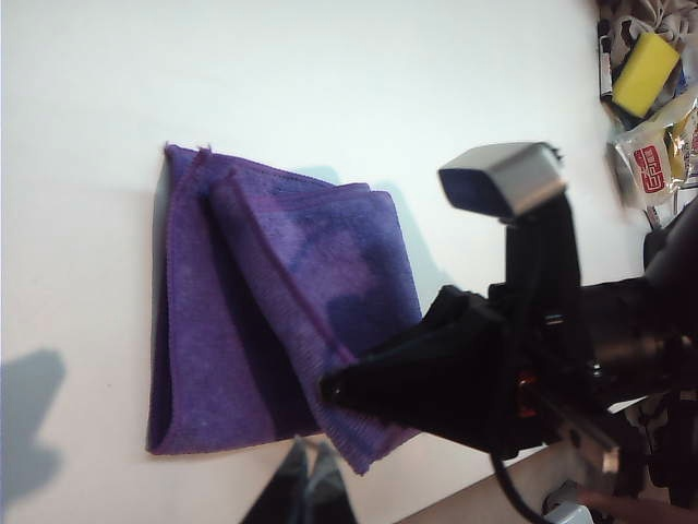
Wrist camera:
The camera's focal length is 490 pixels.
Give the depth of the plastic packet at pixel (658, 152) relative to the camera. [m]
Roughly 0.718 m from the viewpoint.

Looking at the yellow sponge at pixel (652, 59), how wide is it? [m]
About 0.067 m.

From where this photo was taken, how far away is the yellow sponge at pixel (652, 59)? [m]
I'd estimate 0.742 m.

Please tell me the depth of the cloth at pixel (287, 270) as seen from the camera. [m]
Close to 0.252 m.

Please determine how far apart the cloth at pixel (287, 270) and the yellow sponge at pixel (652, 59) are. [m]
I'd say 0.750 m.

